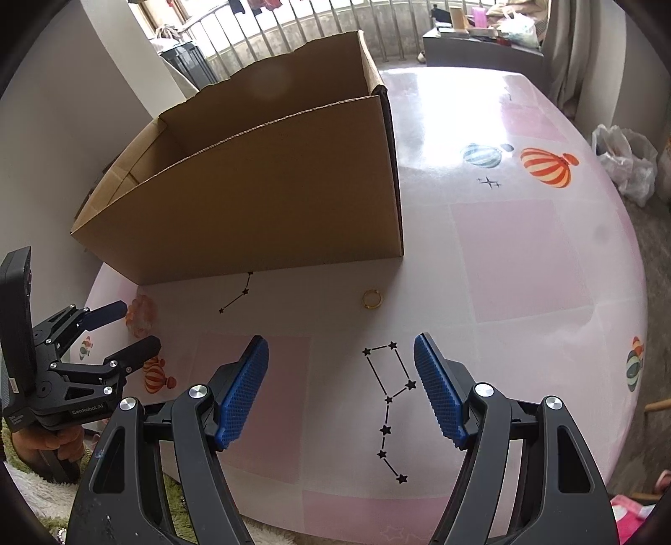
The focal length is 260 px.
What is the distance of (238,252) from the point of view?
7.93 inches

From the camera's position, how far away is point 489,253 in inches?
7.33

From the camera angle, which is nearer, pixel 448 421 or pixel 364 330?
pixel 448 421

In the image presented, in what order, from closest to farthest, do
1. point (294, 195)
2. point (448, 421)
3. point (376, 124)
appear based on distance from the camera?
point (448, 421) < point (376, 124) < point (294, 195)

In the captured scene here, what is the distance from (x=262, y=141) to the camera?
0.361 feet

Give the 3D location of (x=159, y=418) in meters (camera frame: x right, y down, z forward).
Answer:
(-0.061, 0.047, 0.060)

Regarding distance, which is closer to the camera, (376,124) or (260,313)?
(376,124)

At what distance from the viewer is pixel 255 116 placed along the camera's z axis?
261 mm

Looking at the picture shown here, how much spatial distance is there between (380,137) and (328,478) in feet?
0.671

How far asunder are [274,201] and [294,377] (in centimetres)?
12.4

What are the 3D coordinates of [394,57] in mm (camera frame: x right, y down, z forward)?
(449, -1883, 1594)

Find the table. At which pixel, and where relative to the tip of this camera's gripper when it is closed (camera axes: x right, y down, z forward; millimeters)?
[524, 260], offset (146, -49, 43)

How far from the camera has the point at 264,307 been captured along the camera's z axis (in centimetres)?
21.0

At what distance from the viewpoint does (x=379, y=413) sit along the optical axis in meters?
0.152

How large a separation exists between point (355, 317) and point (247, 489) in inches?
6.52

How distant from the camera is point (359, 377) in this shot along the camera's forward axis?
6.64 inches

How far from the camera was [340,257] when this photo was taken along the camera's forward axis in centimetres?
20.7
